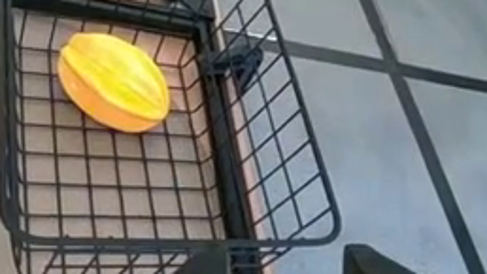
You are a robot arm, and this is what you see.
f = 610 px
- Which way in the image, up or down, should the robot move the yellow fruit @ <114, 85> to put it at the basket @ <119, 201>?
= down
- Would the robot find the yellow fruit @ <114, 85> too wide for its fingers, which open to 0.1 m? Answer yes or no.
= no
